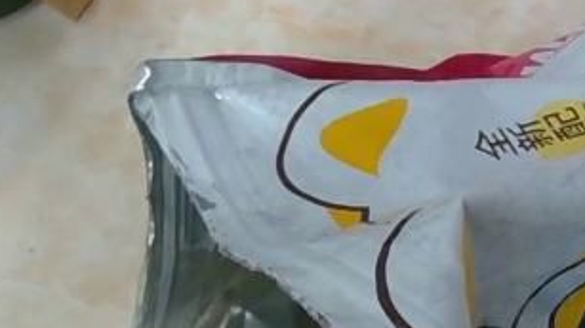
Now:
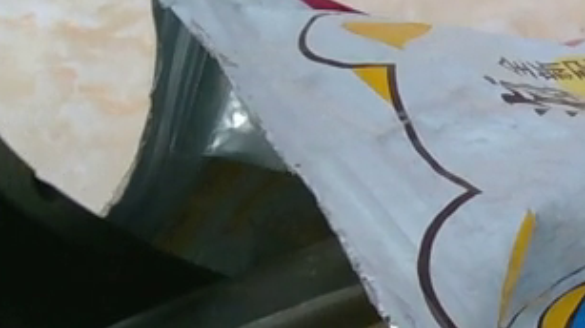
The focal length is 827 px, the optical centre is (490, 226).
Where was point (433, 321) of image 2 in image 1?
moved
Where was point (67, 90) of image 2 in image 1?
[259, 9]
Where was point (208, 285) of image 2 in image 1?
hidden
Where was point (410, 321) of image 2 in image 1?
moved
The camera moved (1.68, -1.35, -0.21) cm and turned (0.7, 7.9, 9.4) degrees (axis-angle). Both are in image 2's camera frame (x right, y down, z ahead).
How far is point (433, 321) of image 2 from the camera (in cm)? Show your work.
Match in image 1: it moved, so can't triangulate
Estimated depth ≈ 11.9 cm
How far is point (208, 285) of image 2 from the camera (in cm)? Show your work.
Match in image 1: hidden, so can't triangulate
Estimated depth ≈ 23.1 cm
